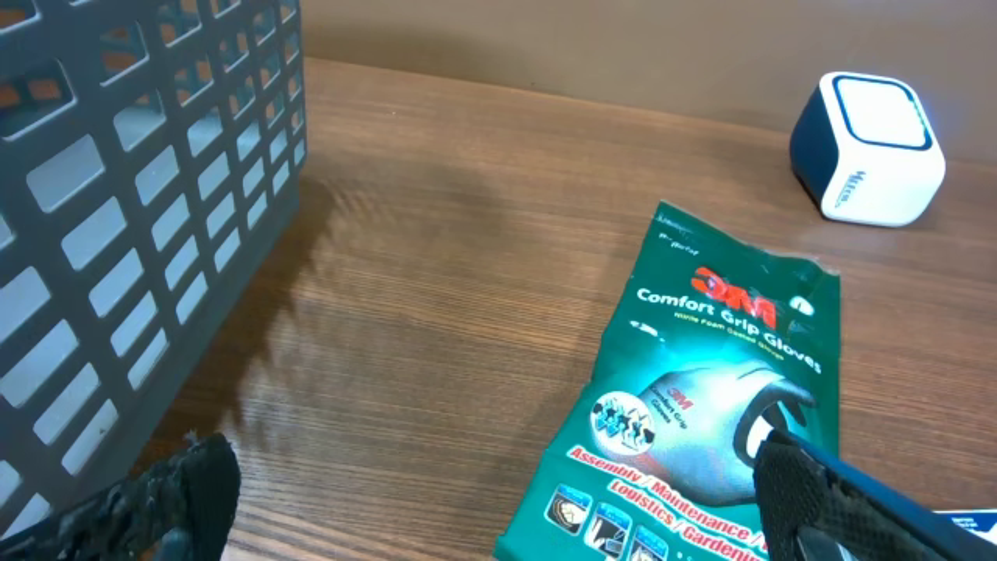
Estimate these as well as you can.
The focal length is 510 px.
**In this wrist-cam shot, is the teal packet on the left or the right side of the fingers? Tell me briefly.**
Right!

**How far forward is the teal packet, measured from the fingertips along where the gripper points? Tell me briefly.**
Something like 15.2 centimetres.

